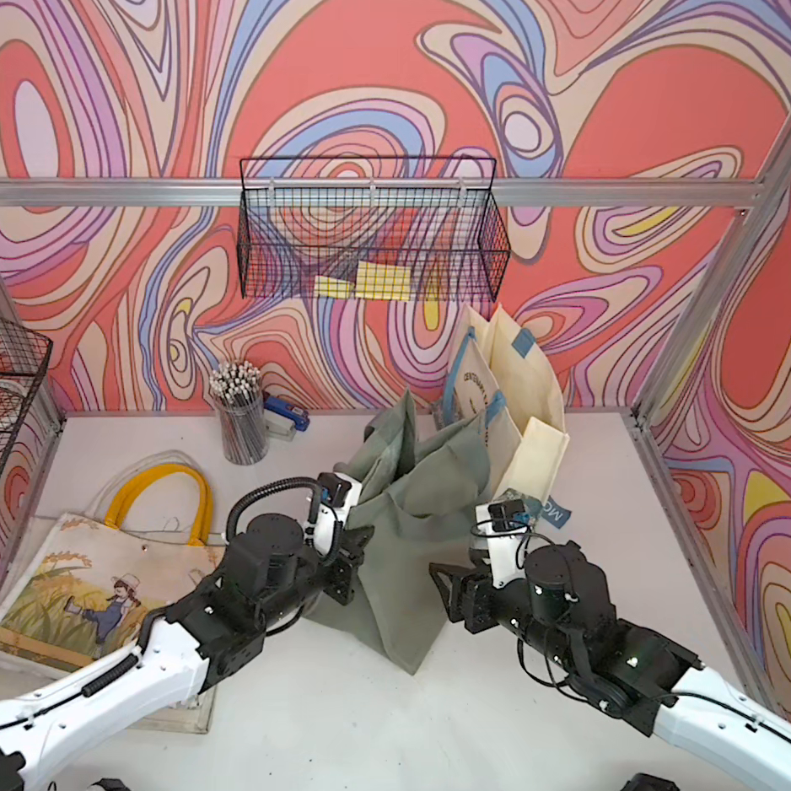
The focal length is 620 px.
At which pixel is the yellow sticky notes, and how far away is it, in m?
(371, 280), 0.934 m
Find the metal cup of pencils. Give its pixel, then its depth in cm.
(237, 387), 101.4 cm
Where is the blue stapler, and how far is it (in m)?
(298, 417), 1.189 m
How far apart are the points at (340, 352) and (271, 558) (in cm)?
67.6
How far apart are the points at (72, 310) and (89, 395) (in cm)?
19.9
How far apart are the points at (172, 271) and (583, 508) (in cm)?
81.8
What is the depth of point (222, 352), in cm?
116.1
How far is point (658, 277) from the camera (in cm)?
105.5
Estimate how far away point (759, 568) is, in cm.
94.9
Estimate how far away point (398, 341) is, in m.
1.157
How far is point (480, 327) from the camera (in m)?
1.068
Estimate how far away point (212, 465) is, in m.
1.153
